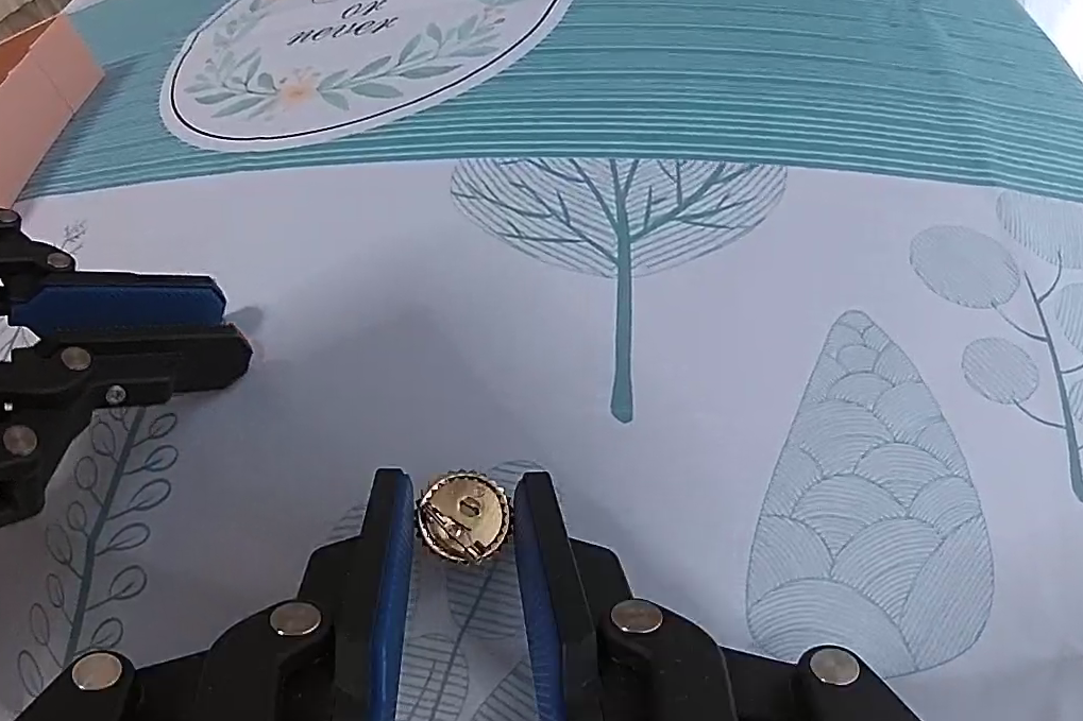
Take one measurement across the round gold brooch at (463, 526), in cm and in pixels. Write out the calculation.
Actual span ≈ 1.9 cm
Edges: (463, 473), (463, 564)
Span in pixels = 564 − 473 = 91 px
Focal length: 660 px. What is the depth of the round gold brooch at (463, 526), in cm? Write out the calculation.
Distance from the camera = focal length × actual span ÷ span in pixels = 660 × 1.9 ÷ 91 = 13.8 cm
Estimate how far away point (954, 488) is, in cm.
11.3
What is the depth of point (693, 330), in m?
0.152
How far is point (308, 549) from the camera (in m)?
0.142
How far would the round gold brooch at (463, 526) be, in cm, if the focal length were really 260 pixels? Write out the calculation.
Distance from the camera = focal length × actual span ÷ span in pixels = 260 × 1.9 ÷ 91 = 5.4 cm
